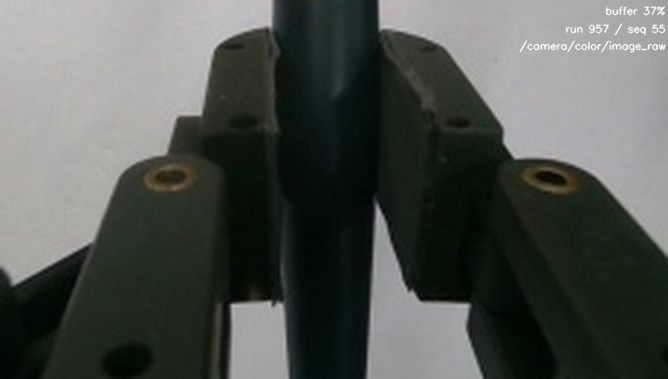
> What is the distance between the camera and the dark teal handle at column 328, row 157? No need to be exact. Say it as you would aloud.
ninety-four millimetres
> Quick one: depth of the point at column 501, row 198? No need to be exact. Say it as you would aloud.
seventy-five millimetres
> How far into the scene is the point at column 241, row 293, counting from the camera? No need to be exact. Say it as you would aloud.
eighty-one millimetres
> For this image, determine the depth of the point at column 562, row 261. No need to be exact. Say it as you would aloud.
sixty-three millimetres
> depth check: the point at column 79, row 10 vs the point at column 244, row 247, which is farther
the point at column 79, row 10
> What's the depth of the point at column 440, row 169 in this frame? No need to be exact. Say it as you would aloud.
seventy-nine millimetres
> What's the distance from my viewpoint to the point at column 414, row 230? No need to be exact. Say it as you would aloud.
eighty-four millimetres
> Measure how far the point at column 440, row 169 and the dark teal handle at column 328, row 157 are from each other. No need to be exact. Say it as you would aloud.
twenty-one millimetres
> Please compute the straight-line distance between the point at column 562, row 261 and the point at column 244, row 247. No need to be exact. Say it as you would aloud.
thirty-seven millimetres
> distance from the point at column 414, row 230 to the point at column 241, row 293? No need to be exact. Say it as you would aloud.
twenty-four millimetres
